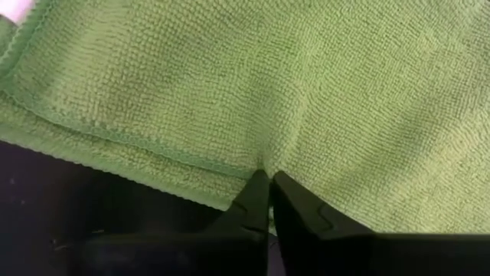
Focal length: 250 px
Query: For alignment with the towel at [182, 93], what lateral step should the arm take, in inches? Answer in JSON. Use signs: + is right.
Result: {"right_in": -1.5}
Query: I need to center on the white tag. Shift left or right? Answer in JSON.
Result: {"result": "left"}
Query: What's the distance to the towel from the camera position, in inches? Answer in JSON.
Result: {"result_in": 4.2}
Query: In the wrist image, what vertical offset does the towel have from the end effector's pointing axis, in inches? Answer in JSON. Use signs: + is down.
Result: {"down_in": -1.5}
